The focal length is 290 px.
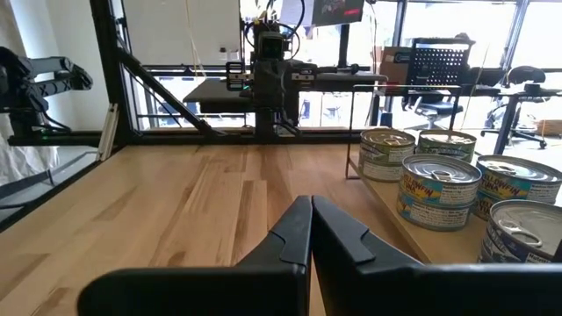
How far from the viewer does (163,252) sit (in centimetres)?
35.4

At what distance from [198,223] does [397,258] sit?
391 mm

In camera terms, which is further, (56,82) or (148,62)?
(148,62)

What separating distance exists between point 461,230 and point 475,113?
3.956 meters

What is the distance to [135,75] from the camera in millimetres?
692

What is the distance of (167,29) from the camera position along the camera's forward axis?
278.7cm

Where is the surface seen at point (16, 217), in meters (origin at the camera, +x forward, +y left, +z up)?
(0.412, 0.394, -0.085)

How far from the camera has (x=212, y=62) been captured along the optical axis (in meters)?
2.935

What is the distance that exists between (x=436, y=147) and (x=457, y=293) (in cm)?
46.3

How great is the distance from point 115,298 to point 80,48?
3307 mm

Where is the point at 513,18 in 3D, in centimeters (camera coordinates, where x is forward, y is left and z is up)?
(289.7, -230.9, 143.3)

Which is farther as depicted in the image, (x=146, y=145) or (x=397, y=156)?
(x=146, y=145)

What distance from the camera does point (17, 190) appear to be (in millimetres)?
2031

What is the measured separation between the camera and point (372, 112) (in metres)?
2.773

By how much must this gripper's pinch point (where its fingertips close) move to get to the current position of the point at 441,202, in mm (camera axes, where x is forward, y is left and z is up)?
(209, -162, -30)

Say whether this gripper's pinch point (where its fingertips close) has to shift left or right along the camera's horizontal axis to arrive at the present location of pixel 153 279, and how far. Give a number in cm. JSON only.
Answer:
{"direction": "left", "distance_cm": 2.7}

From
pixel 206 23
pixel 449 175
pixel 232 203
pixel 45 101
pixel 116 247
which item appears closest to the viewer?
pixel 449 175

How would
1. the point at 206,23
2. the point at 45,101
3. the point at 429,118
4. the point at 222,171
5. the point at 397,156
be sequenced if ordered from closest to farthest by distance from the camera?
the point at 397,156, the point at 222,171, the point at 45,101, the point at 206,23, the point at 429,118

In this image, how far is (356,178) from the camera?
1.873ft

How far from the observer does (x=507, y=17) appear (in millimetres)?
2913

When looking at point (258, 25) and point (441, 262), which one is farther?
point (258, 25)

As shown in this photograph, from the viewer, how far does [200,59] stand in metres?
2.911

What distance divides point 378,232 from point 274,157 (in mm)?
329

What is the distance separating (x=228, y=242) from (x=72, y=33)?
10.122 feet

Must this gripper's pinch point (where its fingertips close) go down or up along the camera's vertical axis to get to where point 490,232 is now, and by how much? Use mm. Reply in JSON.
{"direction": "down", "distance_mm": 45}

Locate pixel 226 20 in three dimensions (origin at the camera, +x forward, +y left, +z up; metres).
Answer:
(2.812, 0.604, 1.368)

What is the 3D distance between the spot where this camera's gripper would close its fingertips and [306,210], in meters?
0.021
